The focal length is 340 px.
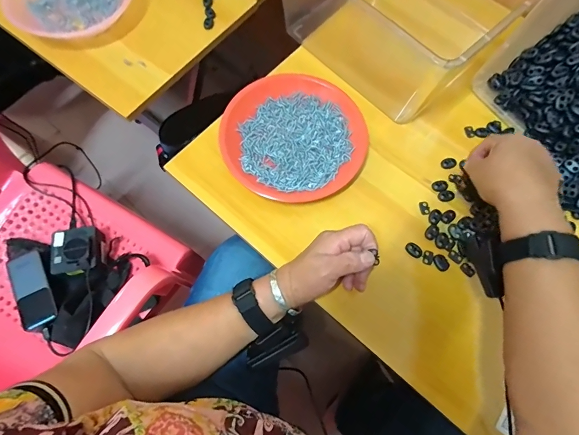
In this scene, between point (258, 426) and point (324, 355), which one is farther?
point (324, 355)

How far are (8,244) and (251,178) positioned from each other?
1.668ft

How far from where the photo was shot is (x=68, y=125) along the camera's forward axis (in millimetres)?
1050

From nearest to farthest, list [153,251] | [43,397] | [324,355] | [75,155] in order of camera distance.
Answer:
[43,397], [153,251], [324,355], [75,155]

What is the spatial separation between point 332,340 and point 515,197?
61.1 cm

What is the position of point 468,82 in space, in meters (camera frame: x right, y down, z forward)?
(0.268, -0.201, 0.512)

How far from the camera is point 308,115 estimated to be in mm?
491

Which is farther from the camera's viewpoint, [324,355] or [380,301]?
[324,355]

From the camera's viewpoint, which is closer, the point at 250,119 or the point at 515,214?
the point at 515,214

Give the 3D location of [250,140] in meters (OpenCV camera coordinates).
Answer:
(-0.055, -0.108, 0.475)

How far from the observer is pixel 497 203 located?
0.35 meters

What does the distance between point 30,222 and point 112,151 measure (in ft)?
1.48

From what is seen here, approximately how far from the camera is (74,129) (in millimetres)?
1052

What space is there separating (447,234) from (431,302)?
0.526ft

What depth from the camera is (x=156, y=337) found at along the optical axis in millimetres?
365

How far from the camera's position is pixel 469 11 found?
22.58 inches

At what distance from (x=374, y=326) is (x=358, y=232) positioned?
27.8 cm

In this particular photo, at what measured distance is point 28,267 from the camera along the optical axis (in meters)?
0.56

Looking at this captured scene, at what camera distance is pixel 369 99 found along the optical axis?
0.53 m

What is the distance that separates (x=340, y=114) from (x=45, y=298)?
1.817 ft

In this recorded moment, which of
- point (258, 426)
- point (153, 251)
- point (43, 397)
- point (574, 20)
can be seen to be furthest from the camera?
point (153, 251)

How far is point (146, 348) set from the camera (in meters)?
0.36

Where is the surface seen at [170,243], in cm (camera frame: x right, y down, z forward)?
(-21.7, 4.7, 62.3)
